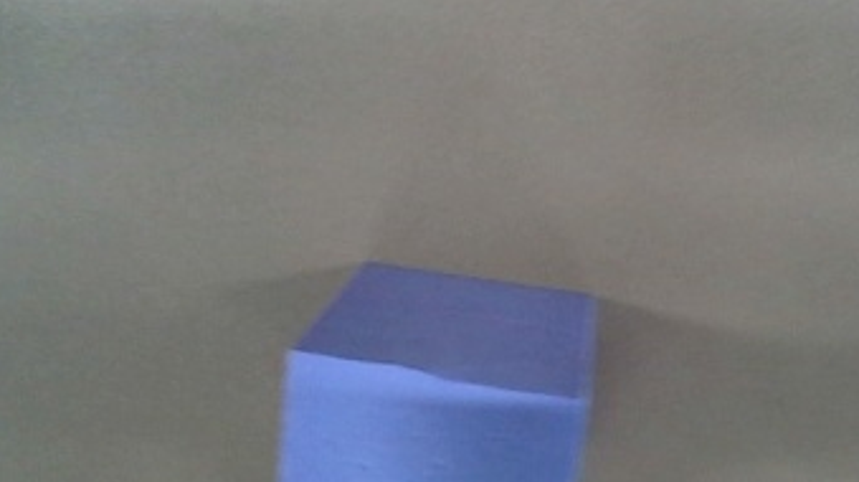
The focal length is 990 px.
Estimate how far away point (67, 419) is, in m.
0.271
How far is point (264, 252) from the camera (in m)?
0.255
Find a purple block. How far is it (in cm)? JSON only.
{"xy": [439, 455], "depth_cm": 19.5}
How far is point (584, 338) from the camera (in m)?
0.222
